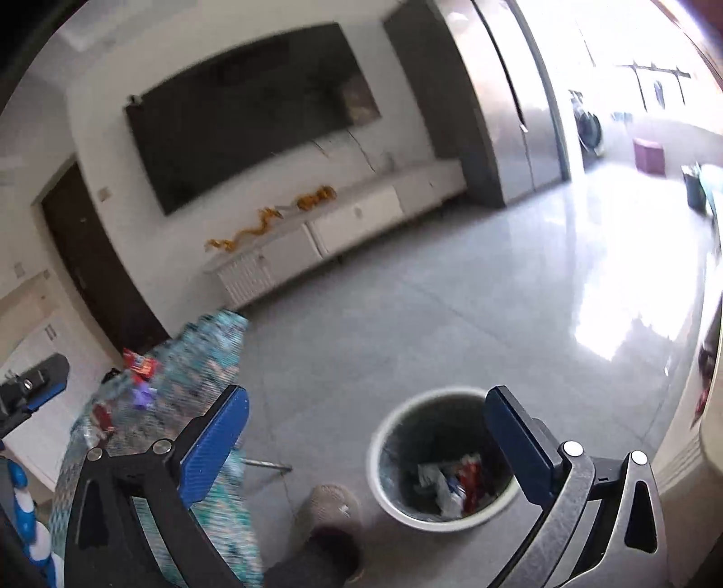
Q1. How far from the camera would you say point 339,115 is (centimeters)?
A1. 152.6

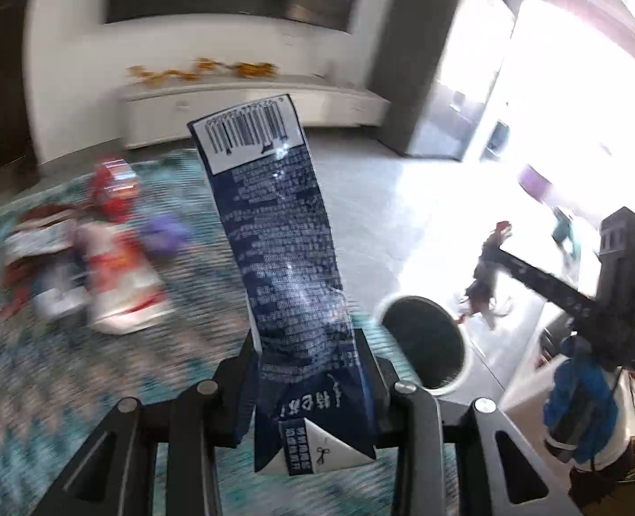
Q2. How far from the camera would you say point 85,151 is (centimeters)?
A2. 108.5

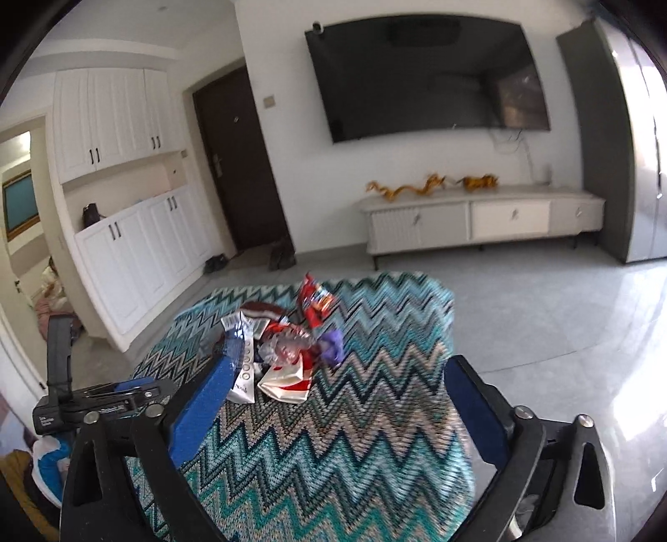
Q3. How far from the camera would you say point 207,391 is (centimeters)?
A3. 8.6

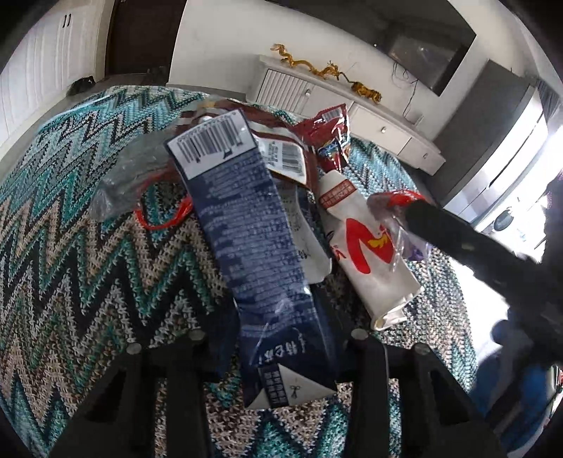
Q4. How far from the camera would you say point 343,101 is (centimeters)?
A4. 113.0

